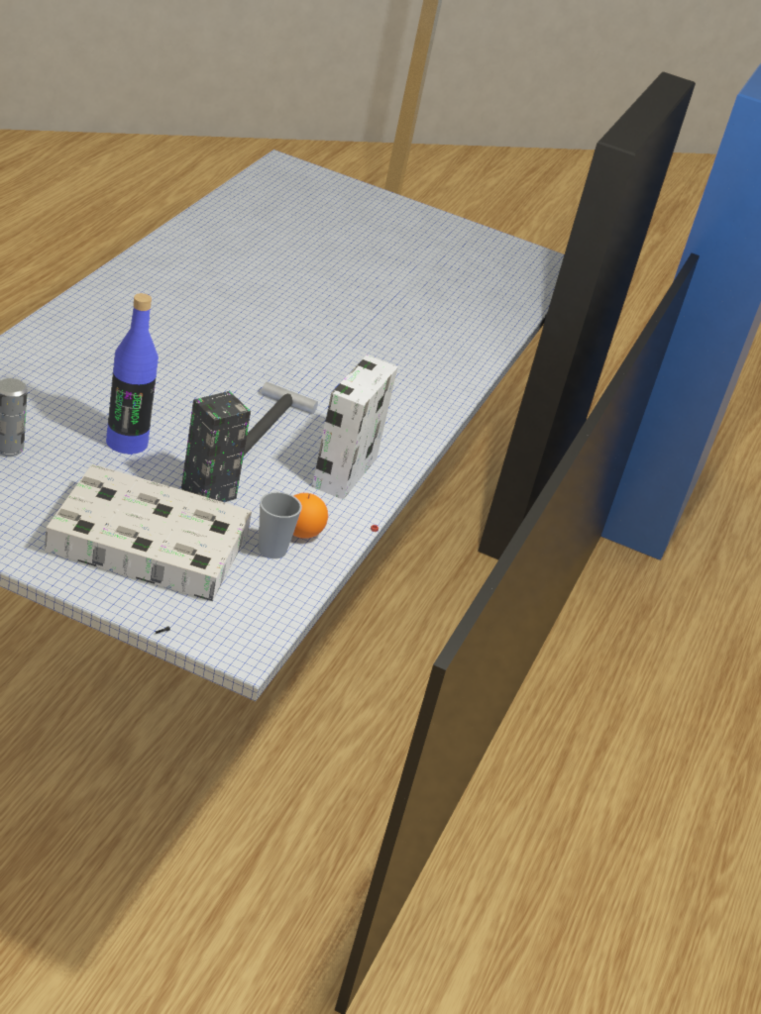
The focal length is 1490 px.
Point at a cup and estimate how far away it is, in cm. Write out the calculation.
Location: (276, 523)
Edge pixels: (278, 558), (281, 492)
Span in pixels = √((281 - 278)² + (558 - 492)²) = 66 px
Real span ≈ 11.2 cm
Depth = focal length × real span / span in pixels = 1490 × 11.2 / 66 = 252.8 cm
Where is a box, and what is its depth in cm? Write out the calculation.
Location: (354, 426)
Edge pixels: (337, 496), (369, 357)
Span in pixels = √((369 - 337)² + (496 - 357)²) = 143 px
Real span ≈ 25.8 cm
Depth = focal length × real span / span in pixels = 1490 × 25.8 / 143 = 268.8 cm
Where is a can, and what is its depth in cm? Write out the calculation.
Location: (12, 416)
Edge pixels: (13, 378), (13, 456)
Span in pixels = 456 - 378 = 78 px
Real span ≈ 13.9 cm
Depth = focal length × real span / span in pixels = 1490 × 13.9 / 78 = 265.5 cm
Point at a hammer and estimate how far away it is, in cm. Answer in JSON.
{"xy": [277, 411], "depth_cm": 284.3}
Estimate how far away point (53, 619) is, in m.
3.215
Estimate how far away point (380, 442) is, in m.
2.792
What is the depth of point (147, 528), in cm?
244.2
